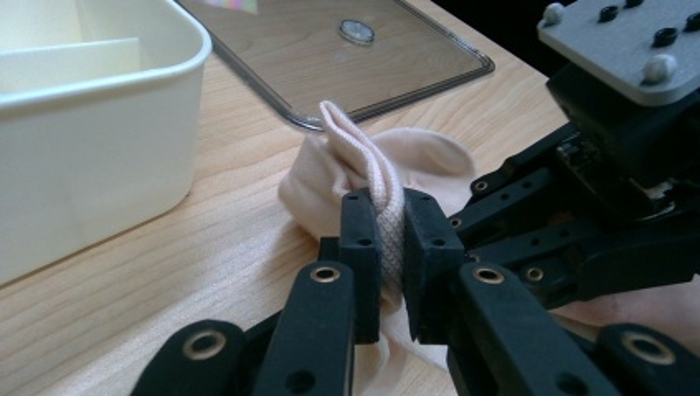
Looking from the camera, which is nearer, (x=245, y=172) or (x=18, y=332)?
(x=18, y=332)

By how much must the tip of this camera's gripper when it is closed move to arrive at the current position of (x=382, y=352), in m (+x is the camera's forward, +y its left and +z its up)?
(0.039, -0.004, -0.059)

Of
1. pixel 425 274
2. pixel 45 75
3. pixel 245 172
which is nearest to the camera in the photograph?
pixel 425 274

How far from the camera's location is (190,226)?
0.16 m

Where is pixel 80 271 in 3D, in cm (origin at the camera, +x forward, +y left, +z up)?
(13.5, 10.2, -2.8)

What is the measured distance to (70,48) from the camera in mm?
142

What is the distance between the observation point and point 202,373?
50 millimetres

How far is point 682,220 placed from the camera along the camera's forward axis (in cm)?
11.2

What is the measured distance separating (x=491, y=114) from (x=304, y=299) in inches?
12.71

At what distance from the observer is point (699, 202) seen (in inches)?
4.32

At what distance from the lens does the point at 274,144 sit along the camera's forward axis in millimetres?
215

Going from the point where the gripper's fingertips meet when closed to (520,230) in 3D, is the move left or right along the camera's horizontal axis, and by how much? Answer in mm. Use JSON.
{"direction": "right", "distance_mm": 63}

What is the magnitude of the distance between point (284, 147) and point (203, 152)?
0.152 ft

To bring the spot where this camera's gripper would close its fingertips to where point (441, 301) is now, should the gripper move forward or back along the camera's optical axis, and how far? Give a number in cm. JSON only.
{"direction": "back", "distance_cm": 3.8}

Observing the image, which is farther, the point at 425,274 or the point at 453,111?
the point at 453,111

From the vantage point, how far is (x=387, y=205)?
9.3 centimetres

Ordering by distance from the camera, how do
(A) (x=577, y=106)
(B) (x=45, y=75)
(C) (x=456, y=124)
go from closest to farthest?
(A) (x=577, y=106) < (B) (x=45, y=75) < (C) (x=456, y=124)

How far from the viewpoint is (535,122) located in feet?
1.16

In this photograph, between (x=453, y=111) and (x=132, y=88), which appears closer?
(x=132, y=88)

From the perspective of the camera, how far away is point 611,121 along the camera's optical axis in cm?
10.4

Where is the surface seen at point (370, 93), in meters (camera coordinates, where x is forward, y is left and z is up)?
(0.287, -0.018, 0.084)

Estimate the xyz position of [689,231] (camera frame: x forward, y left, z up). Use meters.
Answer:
(0.109, -0.104, -0.010)

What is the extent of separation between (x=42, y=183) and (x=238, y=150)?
10.4 cm

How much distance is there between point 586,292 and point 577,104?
0.06 metres

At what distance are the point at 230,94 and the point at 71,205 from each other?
134mm

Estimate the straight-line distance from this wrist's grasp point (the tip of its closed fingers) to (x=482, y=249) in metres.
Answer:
0.04

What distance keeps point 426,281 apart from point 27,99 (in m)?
0.10
